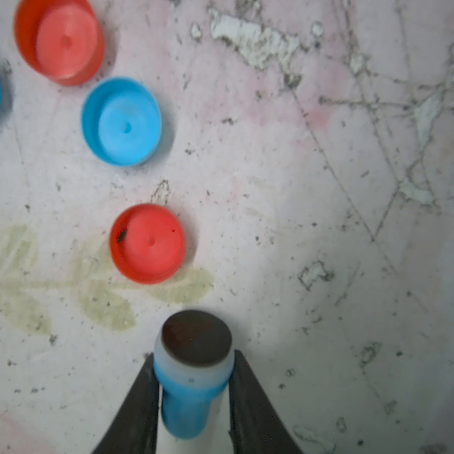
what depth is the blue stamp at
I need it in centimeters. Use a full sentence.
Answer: The blue stamp sits 7.5 centimetres from the camera.
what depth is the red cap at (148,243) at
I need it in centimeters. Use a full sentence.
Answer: The red cap at (148,243) sits 9.3 centimetres from the camera.
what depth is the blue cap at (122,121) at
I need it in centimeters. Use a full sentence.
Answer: The blue cap at (122,121) sits 8.8 centimetres from the camera.
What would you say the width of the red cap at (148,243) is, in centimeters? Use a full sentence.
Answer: The red cap at (148,243) is roughly 2.7 centimetres across.
